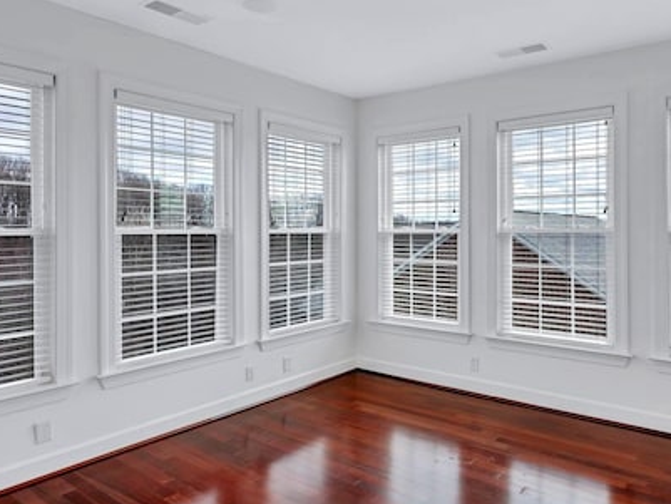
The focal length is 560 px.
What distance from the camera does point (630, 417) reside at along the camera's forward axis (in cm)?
390

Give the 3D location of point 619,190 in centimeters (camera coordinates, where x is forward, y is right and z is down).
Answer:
(389, 204, -44)

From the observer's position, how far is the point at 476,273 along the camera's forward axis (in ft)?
15.5

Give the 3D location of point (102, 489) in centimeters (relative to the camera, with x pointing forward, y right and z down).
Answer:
(320, -125, 128)

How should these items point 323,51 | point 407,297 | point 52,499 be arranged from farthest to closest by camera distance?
point 407,297 > point 323,51 > point 52,499

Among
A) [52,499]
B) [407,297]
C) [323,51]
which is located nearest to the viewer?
[52,499]

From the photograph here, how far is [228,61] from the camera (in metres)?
4.30

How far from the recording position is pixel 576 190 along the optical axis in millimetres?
4143

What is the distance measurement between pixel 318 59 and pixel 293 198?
4.06ft

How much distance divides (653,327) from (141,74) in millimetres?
3874

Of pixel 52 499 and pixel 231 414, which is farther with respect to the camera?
pixel 231 414

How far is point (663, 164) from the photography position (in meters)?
3.69

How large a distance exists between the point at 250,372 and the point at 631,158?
10.8ft

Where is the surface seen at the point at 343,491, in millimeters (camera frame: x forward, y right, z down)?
(3087, 52, 1289)

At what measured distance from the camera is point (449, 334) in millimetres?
4898

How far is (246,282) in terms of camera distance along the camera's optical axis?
453 centimetres

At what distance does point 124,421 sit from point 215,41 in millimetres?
2601

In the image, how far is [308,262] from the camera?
202 inches

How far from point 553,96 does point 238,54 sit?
7.90 feet

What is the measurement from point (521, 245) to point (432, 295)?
37.8 inches

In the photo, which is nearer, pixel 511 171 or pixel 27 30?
pixel 27 30

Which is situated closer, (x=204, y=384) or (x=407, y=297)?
(x=204, y=384)

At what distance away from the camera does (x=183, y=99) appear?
13.2 feet
